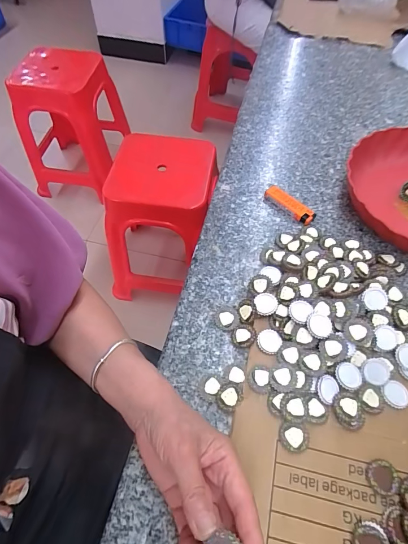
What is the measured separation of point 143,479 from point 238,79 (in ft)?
6.259

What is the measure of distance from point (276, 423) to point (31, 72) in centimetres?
143.5

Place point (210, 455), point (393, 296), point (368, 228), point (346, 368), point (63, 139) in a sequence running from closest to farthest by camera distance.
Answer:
point (210, 455)
point (346, 368)
point (393, 296)
point (368, 228)
point (63, 139)

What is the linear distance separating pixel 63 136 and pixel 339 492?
181.6 centimetres

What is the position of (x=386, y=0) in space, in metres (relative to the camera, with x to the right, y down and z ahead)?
(0.420, -0.625, 0.743)

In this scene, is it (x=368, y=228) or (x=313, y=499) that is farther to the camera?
(x=368, y=228)

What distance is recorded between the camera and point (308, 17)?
84.2 cm

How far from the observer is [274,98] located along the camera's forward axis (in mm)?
628

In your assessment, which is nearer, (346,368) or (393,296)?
(346,368)

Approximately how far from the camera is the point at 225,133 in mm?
1700

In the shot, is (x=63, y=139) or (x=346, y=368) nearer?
(x=346, y=368)

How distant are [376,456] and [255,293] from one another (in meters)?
0.198

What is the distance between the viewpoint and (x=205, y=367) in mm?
356

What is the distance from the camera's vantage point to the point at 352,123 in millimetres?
588

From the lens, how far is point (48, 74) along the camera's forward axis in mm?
1205

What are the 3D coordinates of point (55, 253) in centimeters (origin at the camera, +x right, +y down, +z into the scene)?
(-13.5, -1.7, 29.3)

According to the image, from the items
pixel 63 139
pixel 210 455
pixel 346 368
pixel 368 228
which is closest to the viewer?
pixel 210 455

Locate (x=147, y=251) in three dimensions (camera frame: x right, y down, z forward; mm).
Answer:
(-230, -82, 1318)

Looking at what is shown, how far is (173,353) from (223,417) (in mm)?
86

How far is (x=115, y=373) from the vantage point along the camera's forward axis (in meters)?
0.313

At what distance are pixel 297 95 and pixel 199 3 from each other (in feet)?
5.607

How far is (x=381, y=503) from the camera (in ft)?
0.939

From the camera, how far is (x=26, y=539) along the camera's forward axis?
31.6cm
